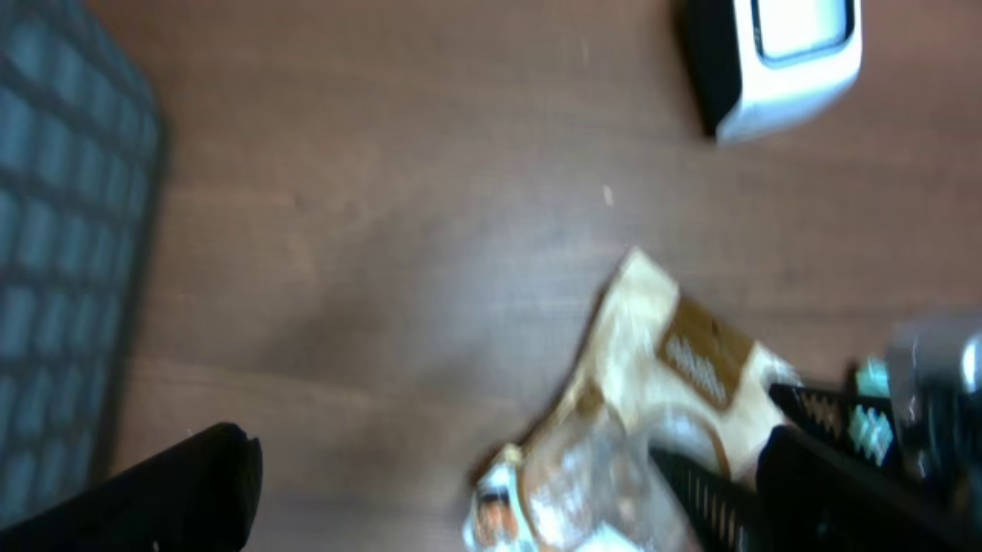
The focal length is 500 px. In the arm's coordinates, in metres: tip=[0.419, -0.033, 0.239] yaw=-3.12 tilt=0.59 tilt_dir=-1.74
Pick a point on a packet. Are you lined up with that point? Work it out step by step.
Packet: at (672, 374)
Going straight down, the gripper lands at: (449, 372)
Error right in the image ≈ 0.149 m
Error up in the image ≈ 0.000 m
Image right, in the arm's axes = (cos(yaw), sin(yaw)) = (cos(-3.12), sin(-3.12)) = (-1.000, -0.022)
Image up, in the arm's axes = (-sin(yaw), cos(yaw)) = (0.022, -1.000)
Move = error right * image right + error up * image up = 0.149 * (-1.000, -0.022) + 0.000 * (0.022, -1.000) = (-0.149, -0.003) m
Target = tip + move = (0.419, -0.033) + (-0.149, -0.003) = (0.270, -0.036) m
Distance to move = sqrt((-0.149)^2 + (-0.003)^2) = 0.149 m
Lined up (within 0.02 m)? 0.149 >= 0.02, so no
